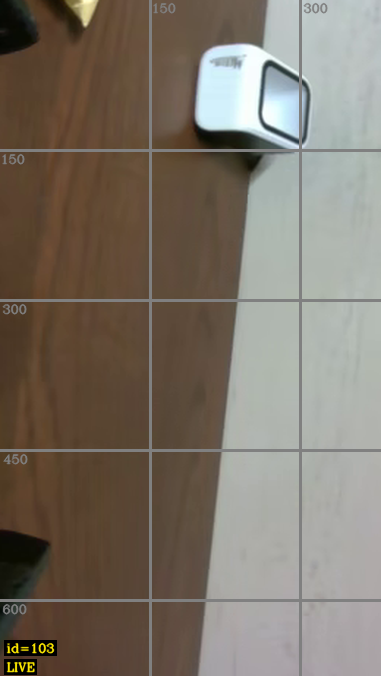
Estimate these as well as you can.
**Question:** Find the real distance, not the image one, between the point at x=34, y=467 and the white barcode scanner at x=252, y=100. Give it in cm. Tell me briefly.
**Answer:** ~36.8 centimeters

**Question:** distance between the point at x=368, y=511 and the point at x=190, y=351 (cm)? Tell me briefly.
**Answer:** About 25.4 centimeters apart.

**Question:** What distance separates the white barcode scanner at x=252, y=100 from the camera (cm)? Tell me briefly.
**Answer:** Close to 42.9 centimeters.

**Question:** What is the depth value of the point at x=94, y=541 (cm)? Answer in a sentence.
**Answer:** The point at x=94, y=541 sits about 41.2 centimeters away.

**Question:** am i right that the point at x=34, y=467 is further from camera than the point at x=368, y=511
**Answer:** No.

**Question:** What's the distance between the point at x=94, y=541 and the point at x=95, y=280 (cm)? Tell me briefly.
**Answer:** About 21.9 centimeters.

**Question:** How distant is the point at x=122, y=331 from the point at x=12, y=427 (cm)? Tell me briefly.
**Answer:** Straight line: 12.6 centimeters.

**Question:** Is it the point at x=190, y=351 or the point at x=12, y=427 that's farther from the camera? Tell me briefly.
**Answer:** Looks like the point at x=190, y=351.

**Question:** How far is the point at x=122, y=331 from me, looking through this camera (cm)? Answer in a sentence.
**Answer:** It's about 40.5 centimeters away.

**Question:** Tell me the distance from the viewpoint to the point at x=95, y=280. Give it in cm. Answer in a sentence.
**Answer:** I'd estimate 36.5 centimeters.

